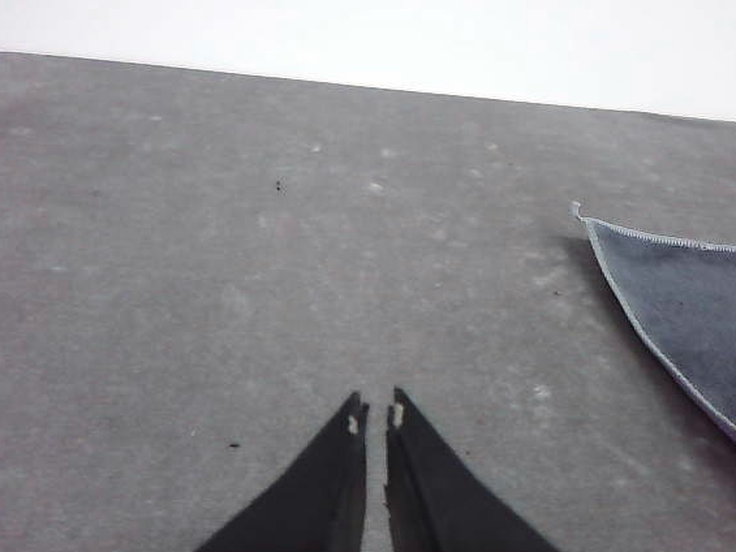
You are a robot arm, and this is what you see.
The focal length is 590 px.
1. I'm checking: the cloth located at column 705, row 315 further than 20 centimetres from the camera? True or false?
true
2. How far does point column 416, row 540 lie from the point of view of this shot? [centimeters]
approximately 8.3 centimetres
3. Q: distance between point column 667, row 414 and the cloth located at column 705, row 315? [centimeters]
approximately 11.2 centimetres
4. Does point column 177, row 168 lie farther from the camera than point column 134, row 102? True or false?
false
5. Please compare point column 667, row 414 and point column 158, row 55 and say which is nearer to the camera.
point column 667, row 414
